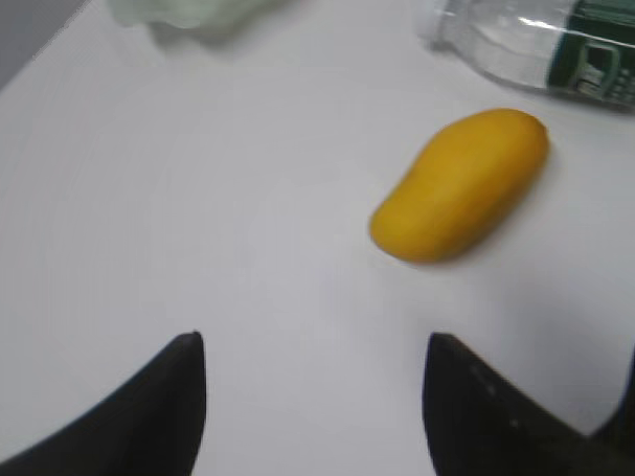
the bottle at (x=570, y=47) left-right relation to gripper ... right
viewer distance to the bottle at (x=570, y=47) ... 270mm
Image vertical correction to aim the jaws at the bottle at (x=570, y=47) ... up
